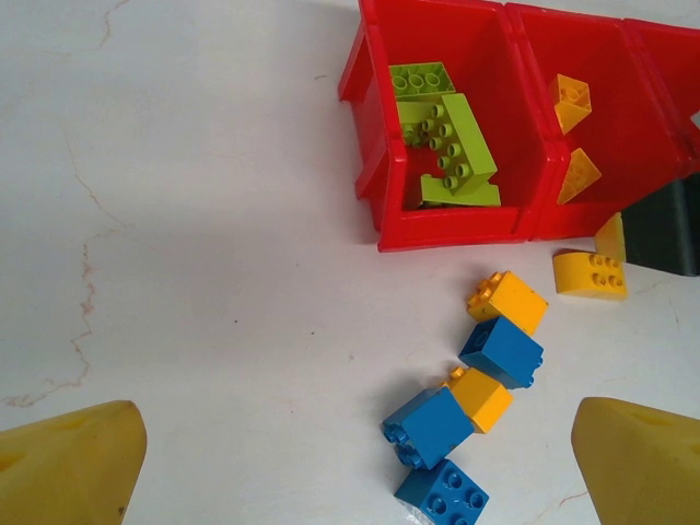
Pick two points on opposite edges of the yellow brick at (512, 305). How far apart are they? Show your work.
True size ~ 4.7 cm
Opposite edges: (478, 288), (541, 320)
Apparent size = sqrt((541 - 478)**2 + (320 - 288)**2) = 71 px
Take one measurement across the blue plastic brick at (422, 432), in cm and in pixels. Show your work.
True size ~ 5.0 cm
Opposite edges: (397, 452), (459, 405)
Apparent size = sqrt((459 - 397)**2 + (452 - 405)**2) = 78 px
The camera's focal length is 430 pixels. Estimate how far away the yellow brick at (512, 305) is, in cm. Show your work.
Depth = focal length * true size / apparent size = 430 * 4.7 / 71 = 28.5 cm
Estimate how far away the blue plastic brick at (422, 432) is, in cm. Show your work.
Depth = focal length * true size / apparent size = 430 * 5.0 / 78 = 27.6 cm
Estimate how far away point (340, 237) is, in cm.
31.2
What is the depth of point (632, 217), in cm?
27.7
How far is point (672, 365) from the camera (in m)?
0.352
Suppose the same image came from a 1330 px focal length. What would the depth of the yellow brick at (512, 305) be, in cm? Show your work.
Depth = focal length * true size / apparent size = 1330 * 4.7 / 71 = 88.0 cm
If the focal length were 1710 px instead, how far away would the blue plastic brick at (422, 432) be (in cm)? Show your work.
Depth = focal length * true size / apparent size = 1710 * 5.0 / 78 = 109.6 cm
